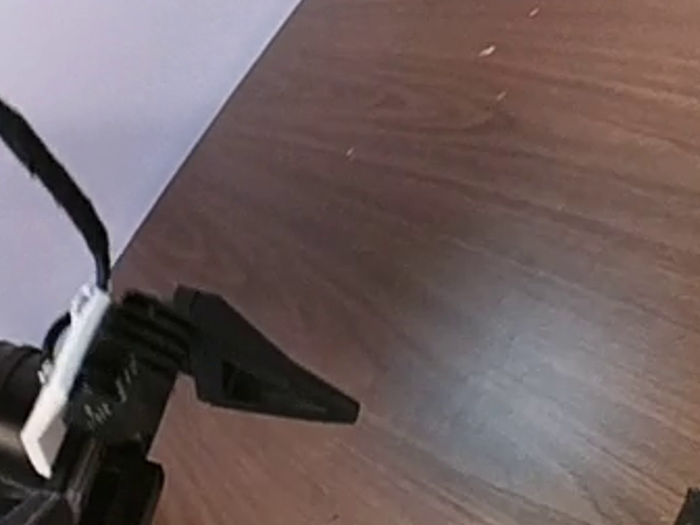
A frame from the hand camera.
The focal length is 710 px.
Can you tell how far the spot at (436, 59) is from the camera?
About 57.0 cm from the camera.

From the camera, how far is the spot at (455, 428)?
I'd say 38.7 cm.

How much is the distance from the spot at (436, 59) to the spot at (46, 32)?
Roughly 44.9 cm in a straight line.

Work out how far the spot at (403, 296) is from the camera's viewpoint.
The depth is 46.4 cm.

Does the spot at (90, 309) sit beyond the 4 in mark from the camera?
yes

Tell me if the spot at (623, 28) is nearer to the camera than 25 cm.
no

